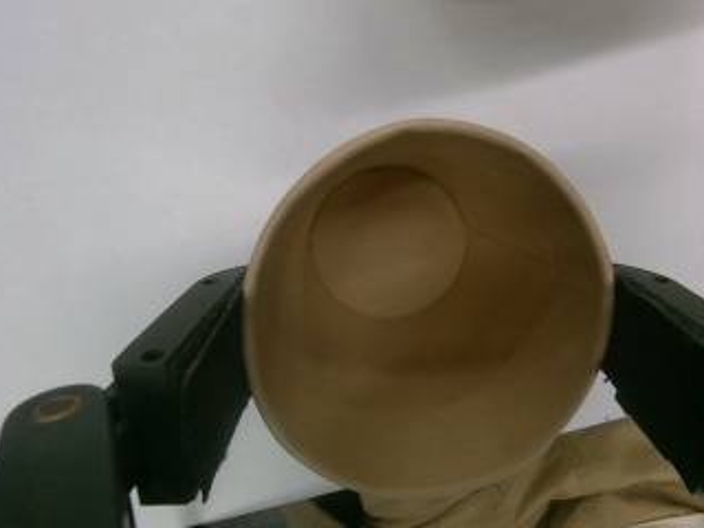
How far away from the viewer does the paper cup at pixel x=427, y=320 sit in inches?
The depth is 7 inches.
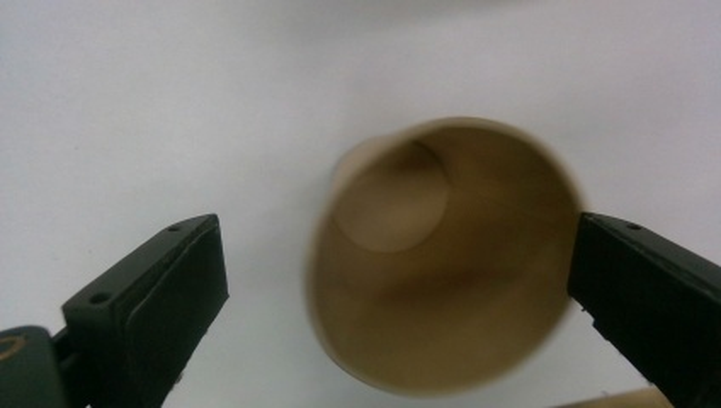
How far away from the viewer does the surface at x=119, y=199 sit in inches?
The depth is 6 inches.
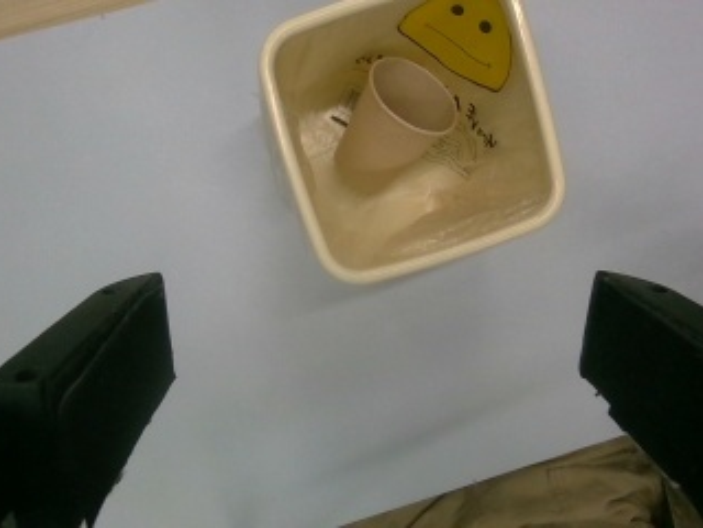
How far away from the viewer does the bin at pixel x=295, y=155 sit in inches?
The depth is 11 inches.
